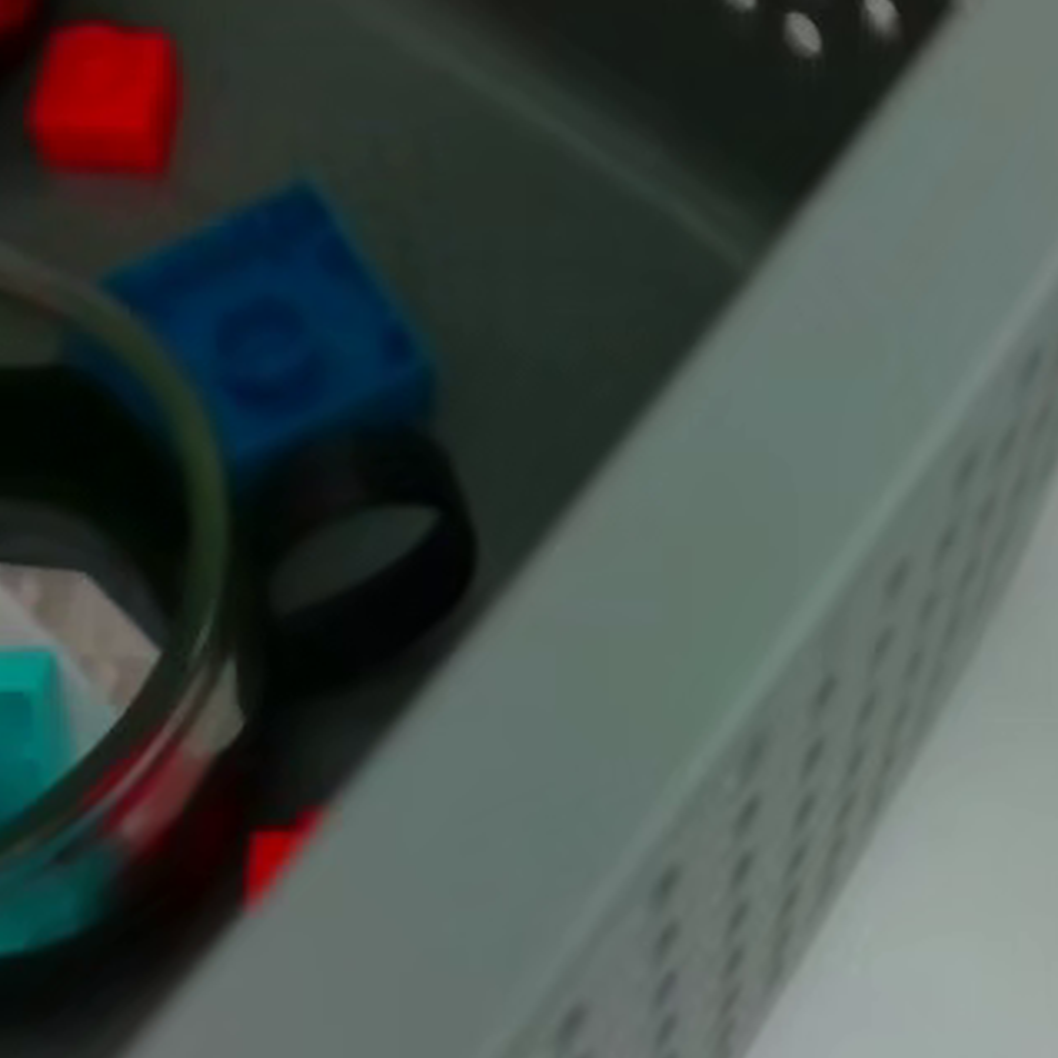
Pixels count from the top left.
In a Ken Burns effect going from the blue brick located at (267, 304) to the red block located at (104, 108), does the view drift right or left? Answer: Left
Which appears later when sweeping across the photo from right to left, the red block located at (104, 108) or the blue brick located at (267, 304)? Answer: The red block
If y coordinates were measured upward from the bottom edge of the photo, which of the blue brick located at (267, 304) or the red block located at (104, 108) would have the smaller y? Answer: The blue brick
